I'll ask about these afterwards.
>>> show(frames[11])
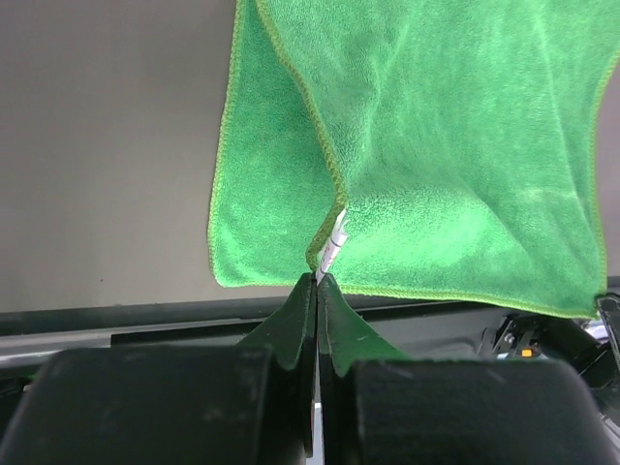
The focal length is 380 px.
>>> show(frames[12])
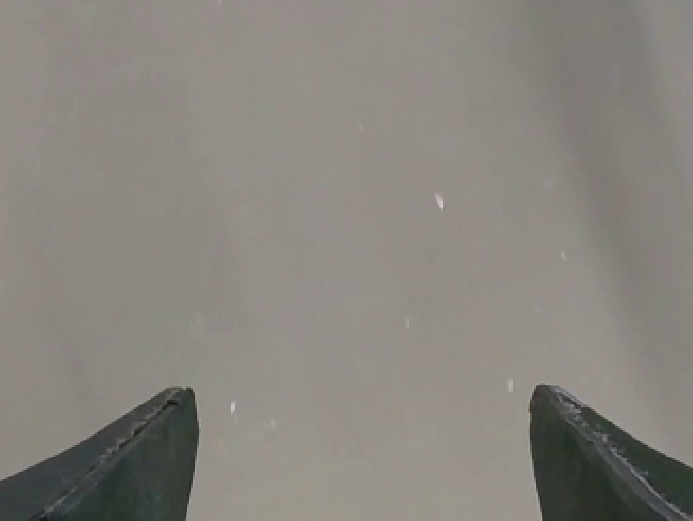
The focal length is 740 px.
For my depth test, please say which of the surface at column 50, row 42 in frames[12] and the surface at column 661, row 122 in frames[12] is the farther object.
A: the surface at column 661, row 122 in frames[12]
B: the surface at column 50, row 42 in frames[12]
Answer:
A
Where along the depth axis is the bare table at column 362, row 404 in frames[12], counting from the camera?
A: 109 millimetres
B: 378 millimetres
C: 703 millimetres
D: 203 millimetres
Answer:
B
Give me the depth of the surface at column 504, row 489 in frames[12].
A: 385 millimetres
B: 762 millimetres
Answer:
A
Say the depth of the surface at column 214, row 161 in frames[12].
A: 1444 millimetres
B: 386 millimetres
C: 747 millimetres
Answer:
B
